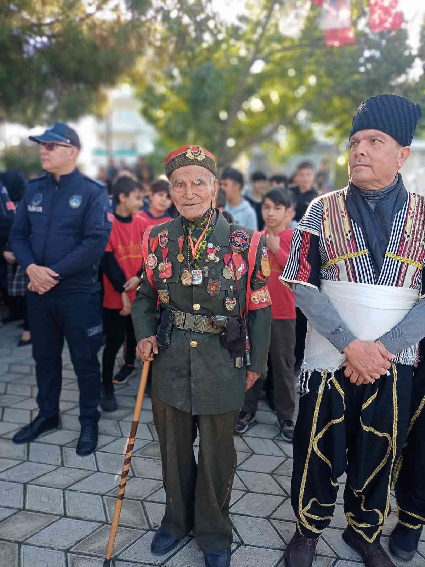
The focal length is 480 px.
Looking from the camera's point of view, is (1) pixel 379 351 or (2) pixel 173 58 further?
(2) pixel 173 58

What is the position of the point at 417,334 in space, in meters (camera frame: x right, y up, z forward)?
(0.92, -0.23, 2.17)

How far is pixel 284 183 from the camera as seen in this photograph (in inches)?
251

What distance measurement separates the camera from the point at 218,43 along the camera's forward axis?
7.45 metres

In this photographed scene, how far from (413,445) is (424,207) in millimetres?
1212

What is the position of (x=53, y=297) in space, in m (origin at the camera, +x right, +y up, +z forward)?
(-1.13, -0.10, 3.42)

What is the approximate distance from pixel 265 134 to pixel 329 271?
11.8m

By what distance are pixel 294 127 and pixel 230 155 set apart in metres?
2.05

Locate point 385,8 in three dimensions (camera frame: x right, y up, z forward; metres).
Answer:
(2.40, 3.83, 6.71)

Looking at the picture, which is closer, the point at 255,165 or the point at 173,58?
the point at 173,58

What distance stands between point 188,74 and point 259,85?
13.3ft

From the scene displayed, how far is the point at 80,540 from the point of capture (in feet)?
8.38

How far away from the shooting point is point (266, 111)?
45.4ft

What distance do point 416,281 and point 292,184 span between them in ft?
17.3

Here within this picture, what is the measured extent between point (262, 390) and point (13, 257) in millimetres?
3170

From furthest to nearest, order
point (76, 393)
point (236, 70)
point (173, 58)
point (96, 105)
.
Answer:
point (236, 70), point (96, 105), point (173, 58), point (76, 393)

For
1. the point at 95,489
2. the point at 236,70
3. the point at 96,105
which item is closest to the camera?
the point at 95,489

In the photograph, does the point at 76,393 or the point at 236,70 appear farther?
the point at 236,70

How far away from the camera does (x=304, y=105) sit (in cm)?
1194

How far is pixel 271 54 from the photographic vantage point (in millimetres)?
10359

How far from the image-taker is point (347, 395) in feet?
7.61

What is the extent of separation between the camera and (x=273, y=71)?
11703 mm

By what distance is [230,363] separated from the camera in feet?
7.73
